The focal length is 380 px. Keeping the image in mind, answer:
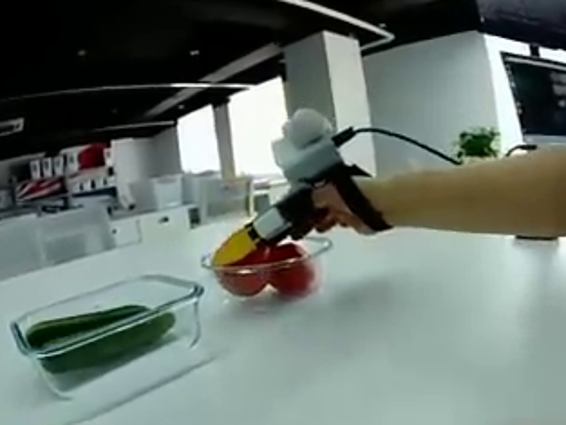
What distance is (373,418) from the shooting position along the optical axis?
22.4 centimetres

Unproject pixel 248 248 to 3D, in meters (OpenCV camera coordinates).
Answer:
(-0.039, 0.040, 0.429)

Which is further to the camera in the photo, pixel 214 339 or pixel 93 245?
pixel 93 245

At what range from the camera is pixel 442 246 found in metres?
0.64

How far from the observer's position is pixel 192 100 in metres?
5.94

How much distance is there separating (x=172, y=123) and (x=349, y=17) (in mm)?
3421

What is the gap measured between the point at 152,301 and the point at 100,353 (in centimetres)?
11.0

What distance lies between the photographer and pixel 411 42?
4667 mm

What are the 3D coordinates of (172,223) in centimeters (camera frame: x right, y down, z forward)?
(-78.5, 6.8, 264.9)

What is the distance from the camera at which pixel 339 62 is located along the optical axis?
14.224ft

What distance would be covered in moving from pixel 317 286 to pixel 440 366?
0.856 feet

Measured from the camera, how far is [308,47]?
172.46 inches

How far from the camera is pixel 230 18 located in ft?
12.87

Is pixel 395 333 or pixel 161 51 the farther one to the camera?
pixel 161 51

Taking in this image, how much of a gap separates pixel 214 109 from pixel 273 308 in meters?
5.85

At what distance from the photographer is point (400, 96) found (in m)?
4.93

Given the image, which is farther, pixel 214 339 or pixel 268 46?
pixel 268 46

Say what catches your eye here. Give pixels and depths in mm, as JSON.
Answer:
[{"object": "bowl", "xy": [270, 270], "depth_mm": 456}, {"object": "table", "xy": [386, 357], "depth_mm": 302}]
